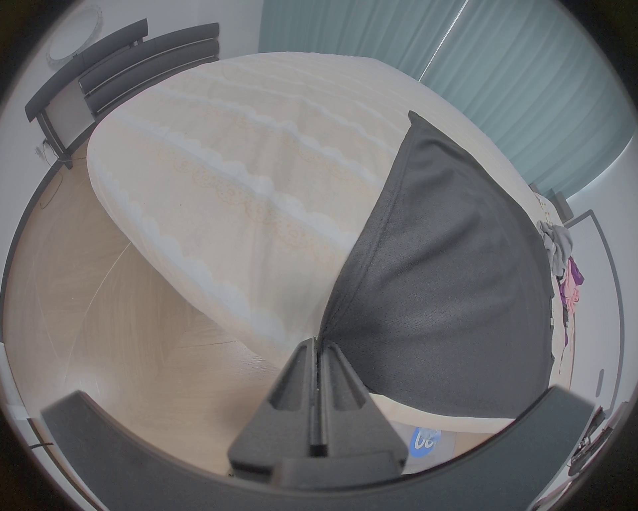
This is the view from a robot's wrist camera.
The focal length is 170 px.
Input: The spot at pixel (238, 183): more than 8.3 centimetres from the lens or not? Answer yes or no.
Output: yes
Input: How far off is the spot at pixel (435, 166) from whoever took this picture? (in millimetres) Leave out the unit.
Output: 184
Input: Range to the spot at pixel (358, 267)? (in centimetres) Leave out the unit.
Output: 11.7
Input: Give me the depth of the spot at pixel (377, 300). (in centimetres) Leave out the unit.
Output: 11.6
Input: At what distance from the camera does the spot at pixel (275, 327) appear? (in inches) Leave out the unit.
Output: 3.9
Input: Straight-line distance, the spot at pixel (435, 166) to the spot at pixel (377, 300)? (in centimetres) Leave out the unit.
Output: 19.7
